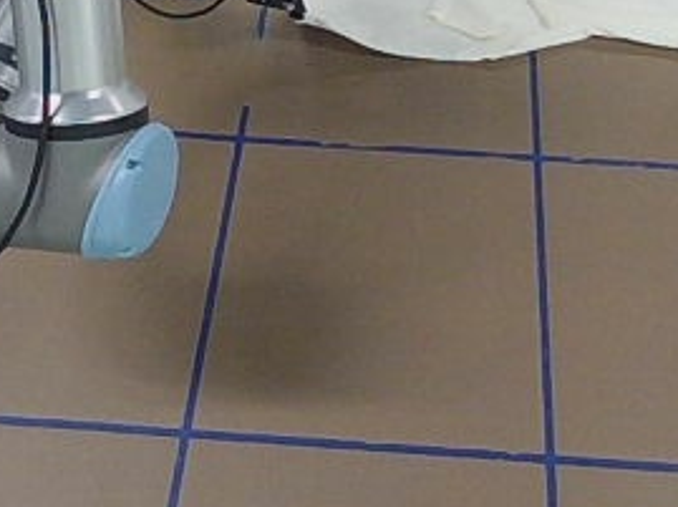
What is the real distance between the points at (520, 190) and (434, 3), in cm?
34.4
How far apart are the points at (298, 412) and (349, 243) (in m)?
0.223
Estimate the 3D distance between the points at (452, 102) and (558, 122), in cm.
14.7
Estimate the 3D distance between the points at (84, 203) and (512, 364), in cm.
55.1
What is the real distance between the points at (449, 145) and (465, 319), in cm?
25.6
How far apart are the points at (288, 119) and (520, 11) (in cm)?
39.2
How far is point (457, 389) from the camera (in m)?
1.054
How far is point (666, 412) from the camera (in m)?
1.039
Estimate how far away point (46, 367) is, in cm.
106.7
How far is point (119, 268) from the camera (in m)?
1.141
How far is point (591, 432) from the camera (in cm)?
102.6
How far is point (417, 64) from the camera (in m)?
1.330
